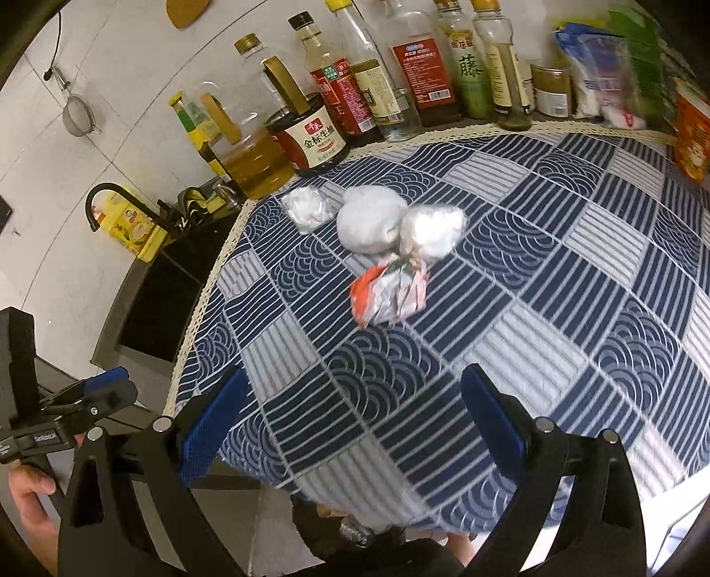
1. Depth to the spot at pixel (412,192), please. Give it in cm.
about 28.7 cm
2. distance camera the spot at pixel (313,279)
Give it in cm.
about 28.3 cm
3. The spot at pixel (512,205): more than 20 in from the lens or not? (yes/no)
no
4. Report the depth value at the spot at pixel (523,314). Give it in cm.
about 17.1 cm
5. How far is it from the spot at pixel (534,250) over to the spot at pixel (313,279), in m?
about 0.215 m
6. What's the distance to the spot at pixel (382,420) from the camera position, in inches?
about 7.0 in
